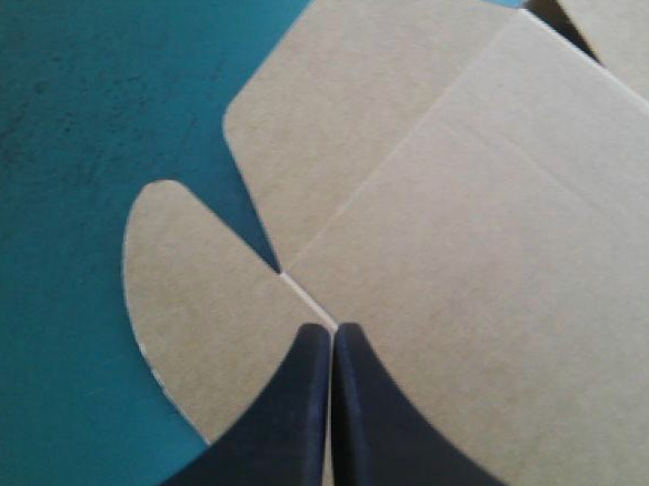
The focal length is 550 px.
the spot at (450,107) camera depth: 27 cm
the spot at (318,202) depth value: 30 cm
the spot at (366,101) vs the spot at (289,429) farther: the spot at (366,101)
